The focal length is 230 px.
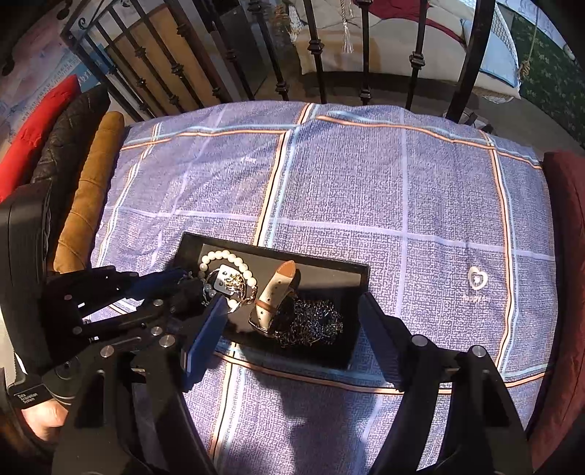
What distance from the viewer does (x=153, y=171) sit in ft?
1.112

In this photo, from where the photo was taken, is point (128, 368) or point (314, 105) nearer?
point (128, 368)

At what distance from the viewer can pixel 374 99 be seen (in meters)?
0.905

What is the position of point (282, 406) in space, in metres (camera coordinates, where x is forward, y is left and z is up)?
(0.186, 0.009, -0.179)

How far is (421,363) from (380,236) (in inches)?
7.17

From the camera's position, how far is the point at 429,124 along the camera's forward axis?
25.9cm

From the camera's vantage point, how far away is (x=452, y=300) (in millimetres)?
189

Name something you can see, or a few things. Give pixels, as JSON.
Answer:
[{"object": "dark chain", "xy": [310, 321]}]

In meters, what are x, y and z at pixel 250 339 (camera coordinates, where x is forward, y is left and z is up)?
(0.222, 0.044, -0.111)

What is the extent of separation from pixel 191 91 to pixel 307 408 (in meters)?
0.886

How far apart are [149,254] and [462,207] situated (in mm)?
424

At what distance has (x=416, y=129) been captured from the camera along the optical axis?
0.255m

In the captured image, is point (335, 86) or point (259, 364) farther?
point (335, 86)

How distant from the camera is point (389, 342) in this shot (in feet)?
0.250

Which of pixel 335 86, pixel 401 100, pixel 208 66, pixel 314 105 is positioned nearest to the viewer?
pixel 314 105

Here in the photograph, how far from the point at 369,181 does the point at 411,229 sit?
0.077 metres

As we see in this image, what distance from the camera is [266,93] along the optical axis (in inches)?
42.45

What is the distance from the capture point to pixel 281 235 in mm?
256
